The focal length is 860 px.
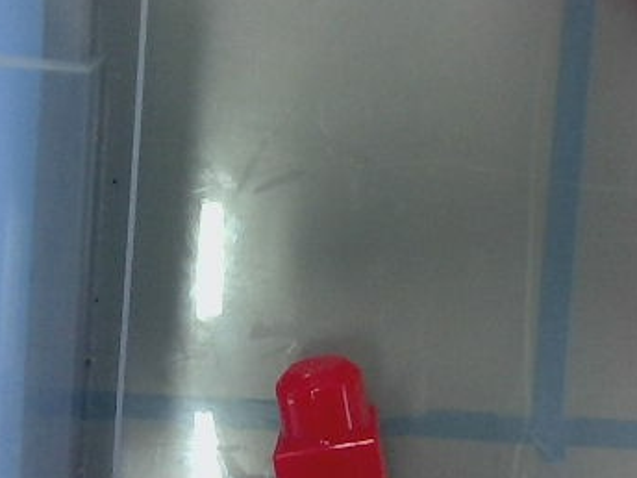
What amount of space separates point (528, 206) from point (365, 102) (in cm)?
6.0

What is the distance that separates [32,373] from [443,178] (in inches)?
5.37

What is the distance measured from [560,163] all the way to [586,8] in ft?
0.156

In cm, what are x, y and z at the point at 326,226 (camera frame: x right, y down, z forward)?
(0.3, -0.4, 27.0)

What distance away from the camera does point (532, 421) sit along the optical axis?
277 millimetres

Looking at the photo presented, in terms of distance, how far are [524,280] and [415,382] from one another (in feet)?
0.156

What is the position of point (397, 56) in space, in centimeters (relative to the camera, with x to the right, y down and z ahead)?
(2.4, -5.6, 26.2)

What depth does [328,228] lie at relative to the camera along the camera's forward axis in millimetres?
270

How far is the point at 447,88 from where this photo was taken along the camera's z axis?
0.861 feet

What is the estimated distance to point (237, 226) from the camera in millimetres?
271

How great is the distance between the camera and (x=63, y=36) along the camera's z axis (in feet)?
0.818

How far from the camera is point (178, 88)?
0.265 metres

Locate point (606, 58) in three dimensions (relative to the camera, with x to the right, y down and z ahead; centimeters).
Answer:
(8.8, -5.5, 25.9)

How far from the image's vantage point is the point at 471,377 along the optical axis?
27.5cm

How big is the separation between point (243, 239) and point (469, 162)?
0.245 feet

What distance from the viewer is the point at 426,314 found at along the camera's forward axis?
0.896 feet

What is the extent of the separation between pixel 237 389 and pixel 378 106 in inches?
3.98

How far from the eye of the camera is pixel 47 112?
24.2 cm
